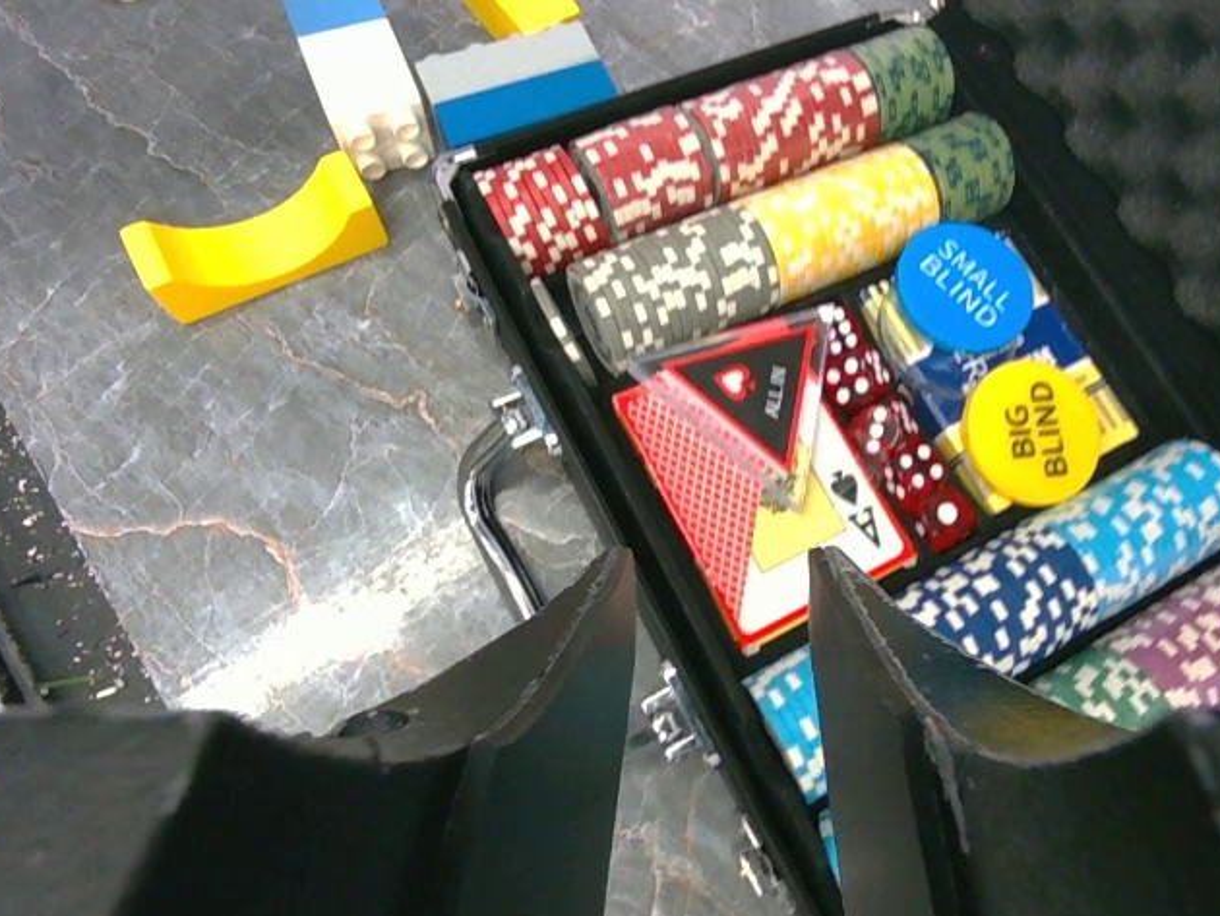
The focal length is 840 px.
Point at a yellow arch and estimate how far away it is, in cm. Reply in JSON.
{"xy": [206, 270], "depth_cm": 27.7}
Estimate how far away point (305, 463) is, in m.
0.278
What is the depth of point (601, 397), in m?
0.274
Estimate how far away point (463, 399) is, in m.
0.292
